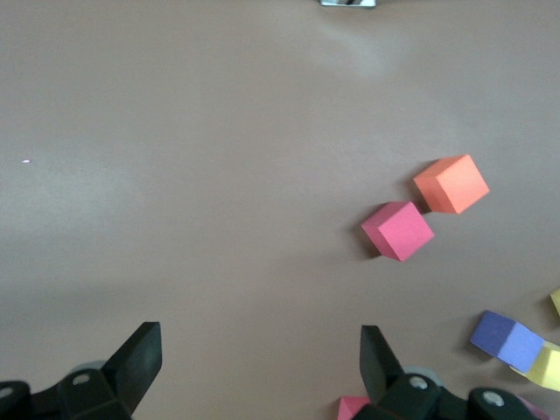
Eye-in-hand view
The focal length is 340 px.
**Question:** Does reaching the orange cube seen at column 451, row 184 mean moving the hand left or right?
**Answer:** right

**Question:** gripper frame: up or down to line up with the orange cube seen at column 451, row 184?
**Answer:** up

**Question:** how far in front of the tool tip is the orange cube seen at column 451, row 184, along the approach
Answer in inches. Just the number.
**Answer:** 12.3

